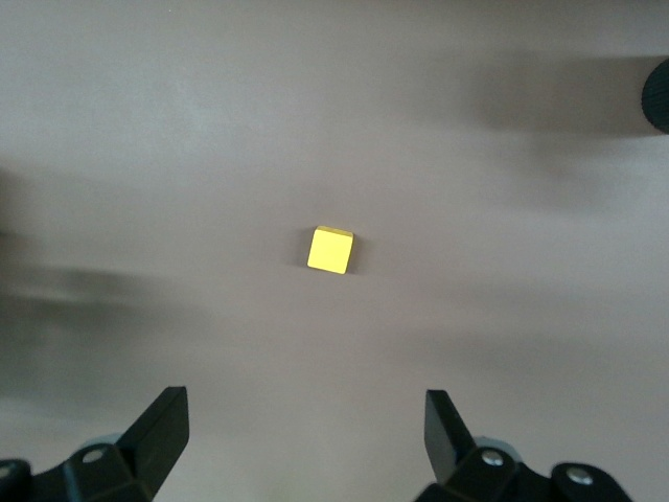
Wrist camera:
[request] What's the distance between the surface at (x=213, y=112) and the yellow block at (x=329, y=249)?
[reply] around 24.3 cm
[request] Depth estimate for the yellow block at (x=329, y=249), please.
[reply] around 51.8 cm
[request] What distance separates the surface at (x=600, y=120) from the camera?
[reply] around 51.6 cm
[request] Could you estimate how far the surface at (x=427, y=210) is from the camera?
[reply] around 54.9 cm
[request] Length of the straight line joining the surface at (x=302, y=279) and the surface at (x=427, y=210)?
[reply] around 19.8 cm
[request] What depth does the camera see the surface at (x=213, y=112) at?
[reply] around 54.1 cm
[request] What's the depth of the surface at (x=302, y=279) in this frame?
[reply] around 57.6 cm
